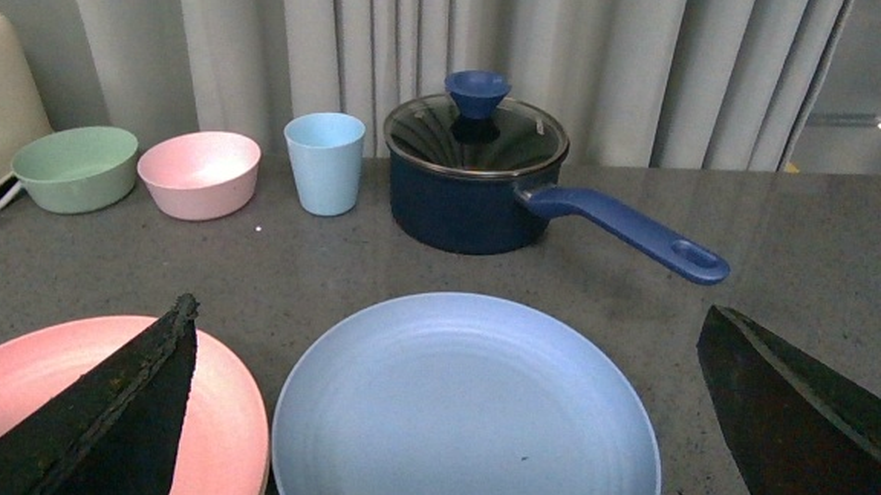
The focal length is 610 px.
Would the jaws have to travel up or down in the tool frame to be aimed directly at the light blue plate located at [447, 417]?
Down.

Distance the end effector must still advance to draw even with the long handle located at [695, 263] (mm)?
About 227mm.

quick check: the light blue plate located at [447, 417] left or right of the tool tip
Right.

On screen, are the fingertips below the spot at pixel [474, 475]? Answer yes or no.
No.

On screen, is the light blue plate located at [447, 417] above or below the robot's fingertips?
Below.

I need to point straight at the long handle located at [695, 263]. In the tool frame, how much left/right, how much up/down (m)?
Right 0.179m; down 0.159m.

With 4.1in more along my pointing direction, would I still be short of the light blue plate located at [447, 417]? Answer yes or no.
Yes.

